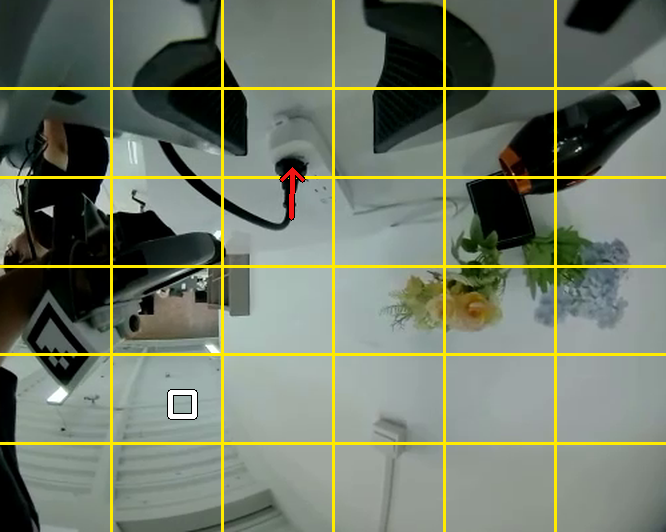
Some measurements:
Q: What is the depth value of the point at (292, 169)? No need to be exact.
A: 0.2 m
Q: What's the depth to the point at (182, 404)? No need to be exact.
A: 2.6 m
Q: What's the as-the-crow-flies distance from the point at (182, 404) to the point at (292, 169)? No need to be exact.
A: 4.3 m
